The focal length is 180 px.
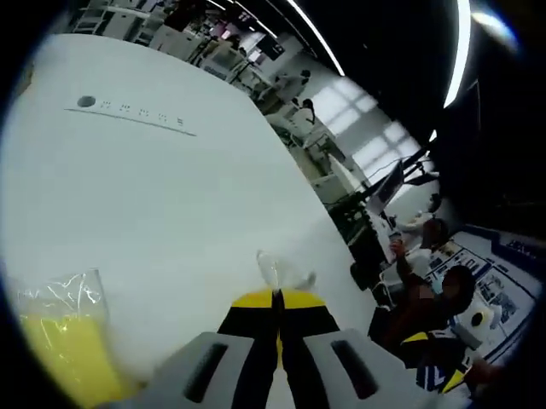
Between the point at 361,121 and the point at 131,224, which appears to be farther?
the point at 361,121

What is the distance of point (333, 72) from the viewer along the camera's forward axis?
4.43m

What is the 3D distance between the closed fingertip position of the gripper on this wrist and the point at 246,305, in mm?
41

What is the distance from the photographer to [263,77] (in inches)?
119.17

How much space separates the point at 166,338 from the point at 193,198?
0.613 ft

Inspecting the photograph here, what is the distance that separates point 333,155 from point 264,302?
4.95 metres

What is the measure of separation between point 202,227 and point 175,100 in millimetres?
346

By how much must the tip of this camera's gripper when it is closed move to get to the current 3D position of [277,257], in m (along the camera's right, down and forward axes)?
(0.005, 0.039, 0.172)

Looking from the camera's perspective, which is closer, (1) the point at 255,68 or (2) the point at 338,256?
(2) the point at 338,256

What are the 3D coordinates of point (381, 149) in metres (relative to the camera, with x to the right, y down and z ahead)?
(2.783, -1.458, 4.030)

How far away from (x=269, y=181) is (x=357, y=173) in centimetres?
450.0

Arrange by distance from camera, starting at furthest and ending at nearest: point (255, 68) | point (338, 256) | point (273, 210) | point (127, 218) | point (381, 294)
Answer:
point (255, 68), point (381, 294), point (338, 256), point (273, 210), point (127, 218)

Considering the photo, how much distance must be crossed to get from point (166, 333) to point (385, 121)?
5.45 m

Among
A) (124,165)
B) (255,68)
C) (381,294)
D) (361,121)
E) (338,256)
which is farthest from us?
(361,121)

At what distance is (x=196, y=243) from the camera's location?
20.3 centimetres

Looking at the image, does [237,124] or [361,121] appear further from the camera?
[361,121]

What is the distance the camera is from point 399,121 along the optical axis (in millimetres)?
3695

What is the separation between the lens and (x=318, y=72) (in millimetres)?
4640

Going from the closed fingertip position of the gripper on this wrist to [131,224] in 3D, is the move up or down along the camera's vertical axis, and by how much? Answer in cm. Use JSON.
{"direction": "up", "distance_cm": 2.9}

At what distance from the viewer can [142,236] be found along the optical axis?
0.500 feet

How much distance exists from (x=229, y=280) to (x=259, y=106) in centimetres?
380.2

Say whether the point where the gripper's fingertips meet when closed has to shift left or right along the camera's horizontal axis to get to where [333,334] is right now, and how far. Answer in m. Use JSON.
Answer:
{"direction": "right", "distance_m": 0.024}

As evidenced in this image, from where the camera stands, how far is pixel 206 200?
10.09 inches

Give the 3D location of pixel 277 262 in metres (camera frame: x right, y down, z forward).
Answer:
(0.002, 0.095, 0.287)

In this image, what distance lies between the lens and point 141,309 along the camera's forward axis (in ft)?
0.36

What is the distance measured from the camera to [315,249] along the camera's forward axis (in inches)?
15.99

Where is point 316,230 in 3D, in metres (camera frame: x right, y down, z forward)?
(0.108, 0.069, 0.472)
